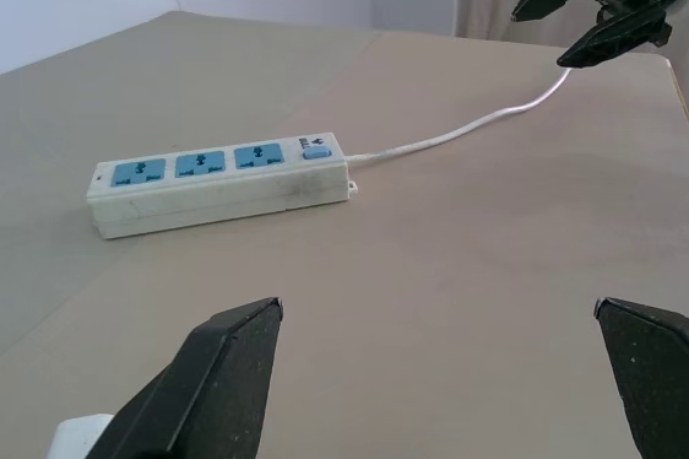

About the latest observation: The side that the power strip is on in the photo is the left.
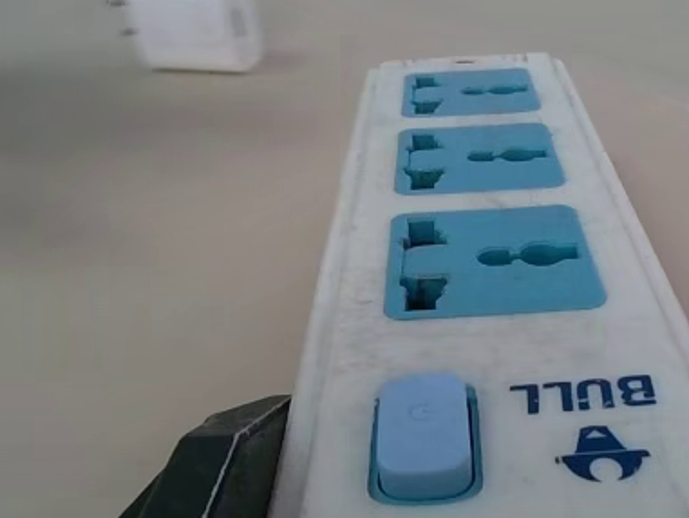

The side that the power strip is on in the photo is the right.
